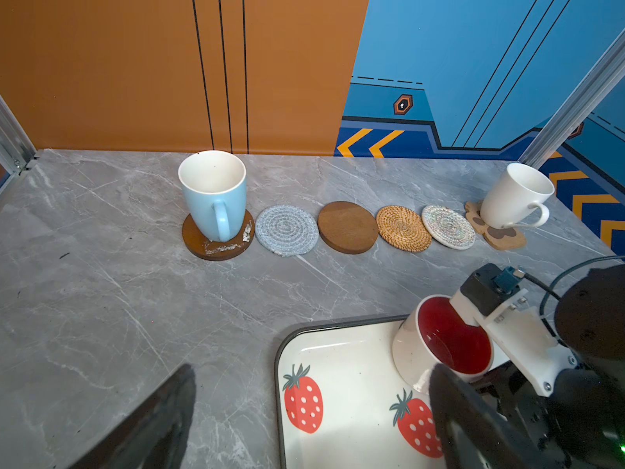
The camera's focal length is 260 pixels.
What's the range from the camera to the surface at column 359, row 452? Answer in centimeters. Around 28.0 cm
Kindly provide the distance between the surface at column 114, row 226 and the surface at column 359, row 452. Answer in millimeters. Around 436 mm
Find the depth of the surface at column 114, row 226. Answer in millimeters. Around 404 mm
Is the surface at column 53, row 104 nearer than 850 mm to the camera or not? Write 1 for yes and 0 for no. 1
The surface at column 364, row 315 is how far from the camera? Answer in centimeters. Around 37.8 cm
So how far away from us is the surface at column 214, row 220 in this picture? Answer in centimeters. Around 34.2 cm
